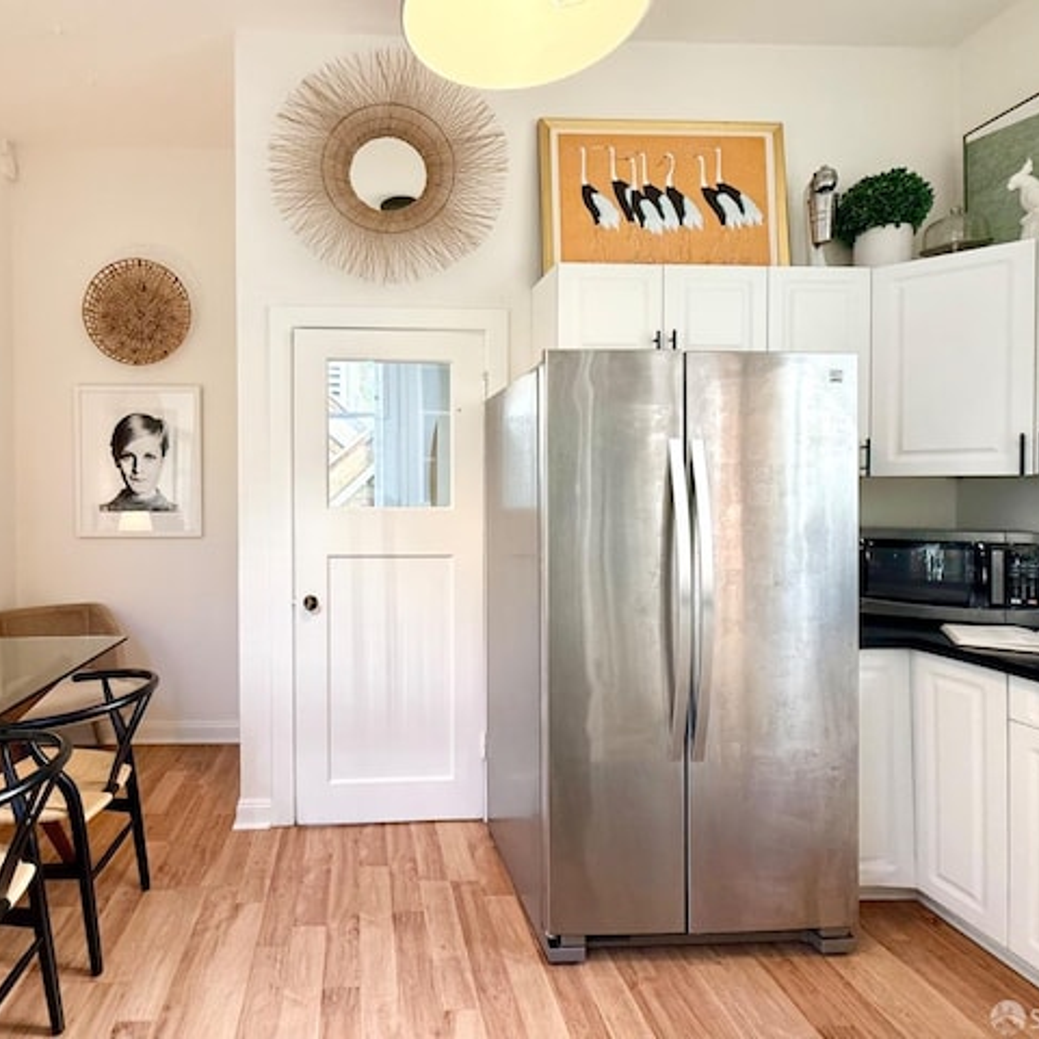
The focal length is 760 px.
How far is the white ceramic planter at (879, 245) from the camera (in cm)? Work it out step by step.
Endpoints: (851, 252), (915, 240)
Physical span ≈ 23.4 cm
Span in the image = √((915 − 851)² + (252 − 240)²) = 65 px
Distance from the camera = focal length × physical span / span in the image = 760 × 23.4 / 65 = 273.6 cm
